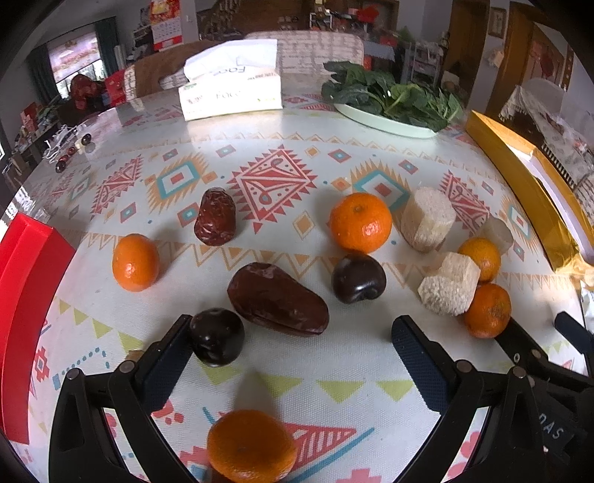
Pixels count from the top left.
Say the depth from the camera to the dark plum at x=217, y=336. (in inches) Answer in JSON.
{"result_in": 3.4}
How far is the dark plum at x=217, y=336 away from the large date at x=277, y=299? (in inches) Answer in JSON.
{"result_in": 1.2}
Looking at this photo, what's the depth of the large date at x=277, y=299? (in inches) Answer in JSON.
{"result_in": 3.6}
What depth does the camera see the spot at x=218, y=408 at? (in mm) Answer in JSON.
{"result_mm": 86}
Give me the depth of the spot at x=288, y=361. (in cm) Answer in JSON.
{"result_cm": 10.2}
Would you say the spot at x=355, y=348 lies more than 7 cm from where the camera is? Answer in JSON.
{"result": true}
